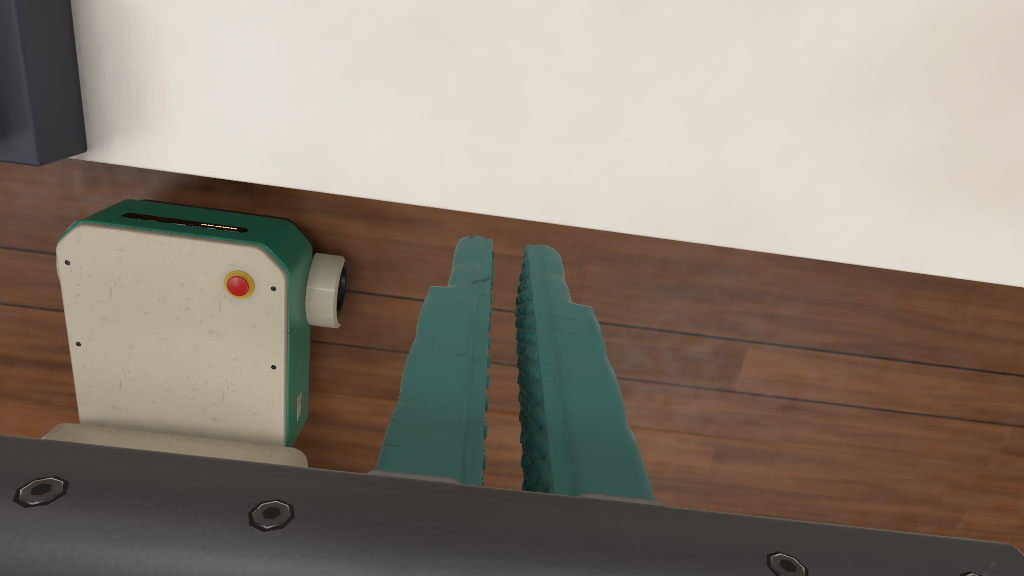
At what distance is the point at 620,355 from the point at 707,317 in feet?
0.625

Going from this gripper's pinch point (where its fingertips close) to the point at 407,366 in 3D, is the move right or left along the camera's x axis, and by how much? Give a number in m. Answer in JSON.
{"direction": "left", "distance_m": 0.018}

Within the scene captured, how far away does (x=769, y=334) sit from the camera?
50.83 inches

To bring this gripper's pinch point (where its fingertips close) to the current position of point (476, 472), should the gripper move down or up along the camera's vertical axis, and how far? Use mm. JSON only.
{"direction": "down", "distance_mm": 33}

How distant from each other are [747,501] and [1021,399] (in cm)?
61.5

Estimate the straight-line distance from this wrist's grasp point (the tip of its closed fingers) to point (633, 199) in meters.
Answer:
0.152

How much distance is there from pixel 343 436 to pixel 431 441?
1.357 m

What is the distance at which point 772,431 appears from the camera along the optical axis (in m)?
1.383

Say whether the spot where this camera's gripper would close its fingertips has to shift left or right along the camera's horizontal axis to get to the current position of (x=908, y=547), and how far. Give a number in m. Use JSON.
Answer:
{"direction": "right", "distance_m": 0.052}

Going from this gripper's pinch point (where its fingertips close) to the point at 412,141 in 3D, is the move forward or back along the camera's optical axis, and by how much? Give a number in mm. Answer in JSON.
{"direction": "forward", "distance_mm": 116}

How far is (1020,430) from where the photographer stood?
1389 millimetres

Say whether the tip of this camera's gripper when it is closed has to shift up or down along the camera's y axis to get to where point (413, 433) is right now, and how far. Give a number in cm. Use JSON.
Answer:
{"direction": "down", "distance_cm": 2.8}

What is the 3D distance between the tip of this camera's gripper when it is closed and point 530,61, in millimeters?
148

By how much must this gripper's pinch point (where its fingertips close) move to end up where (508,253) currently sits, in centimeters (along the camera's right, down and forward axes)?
(-0.4, -6.2, 100.9)

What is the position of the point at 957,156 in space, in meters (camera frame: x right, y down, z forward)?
(0.233, -0.069, 0.330)

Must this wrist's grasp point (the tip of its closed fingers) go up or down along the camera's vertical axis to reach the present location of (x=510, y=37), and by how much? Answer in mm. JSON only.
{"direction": "up", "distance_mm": 117}

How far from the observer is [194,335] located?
1033 mm

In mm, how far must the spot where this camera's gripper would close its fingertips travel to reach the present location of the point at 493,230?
997

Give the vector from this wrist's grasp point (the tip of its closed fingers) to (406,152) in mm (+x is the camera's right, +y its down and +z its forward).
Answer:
(-52, -66, 118)

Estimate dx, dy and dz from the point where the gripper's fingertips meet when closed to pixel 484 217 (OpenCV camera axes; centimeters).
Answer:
(-4.9, -12.8, 98.1)
